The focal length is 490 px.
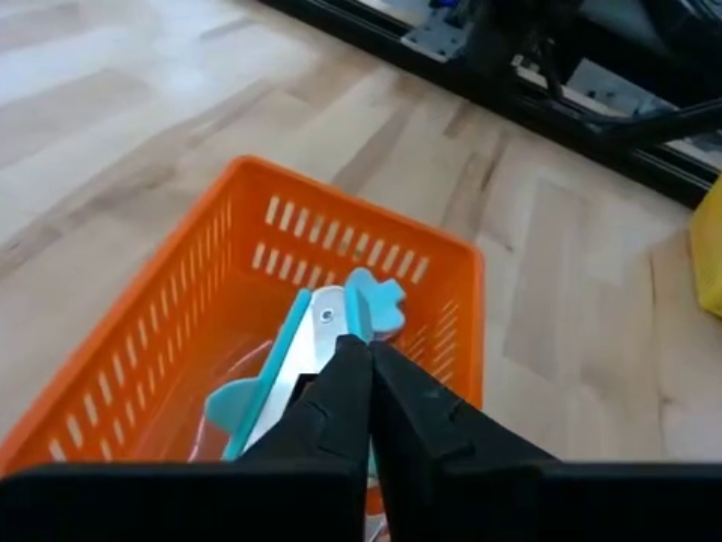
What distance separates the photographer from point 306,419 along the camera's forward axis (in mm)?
69

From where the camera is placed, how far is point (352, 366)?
0.090 meters

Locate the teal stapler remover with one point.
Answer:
(322, 327)

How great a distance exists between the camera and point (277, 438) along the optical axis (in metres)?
0.063

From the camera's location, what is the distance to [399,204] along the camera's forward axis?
400 mm

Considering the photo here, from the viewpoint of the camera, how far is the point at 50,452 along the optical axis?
13.3 cm

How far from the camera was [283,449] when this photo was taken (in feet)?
0.196

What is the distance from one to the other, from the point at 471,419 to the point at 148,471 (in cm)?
4.8

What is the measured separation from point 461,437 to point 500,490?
0.80 inches

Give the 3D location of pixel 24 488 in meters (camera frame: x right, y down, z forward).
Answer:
(-0.025, 0.016, 0.033)

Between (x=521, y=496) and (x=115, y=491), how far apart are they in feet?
0.104

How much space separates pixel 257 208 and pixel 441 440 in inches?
8.07

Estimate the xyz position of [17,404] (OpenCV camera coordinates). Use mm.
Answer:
(-152, 59, 203)

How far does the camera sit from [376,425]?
0.089 meters

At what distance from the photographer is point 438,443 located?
0.064 metres
